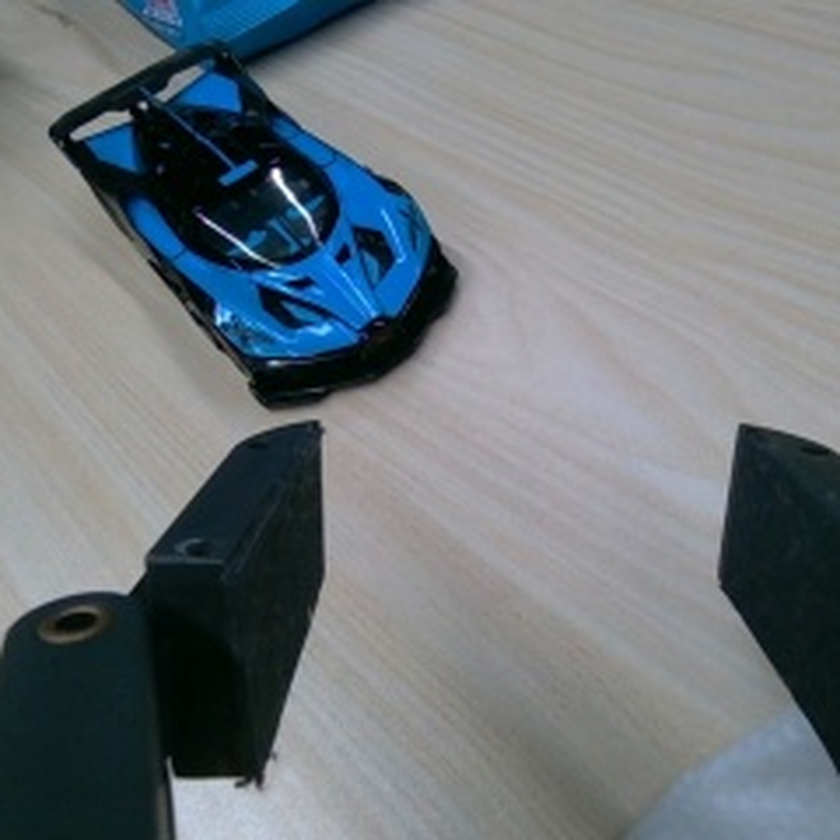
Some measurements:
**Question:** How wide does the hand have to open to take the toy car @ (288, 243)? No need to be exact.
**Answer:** 6 centimeters

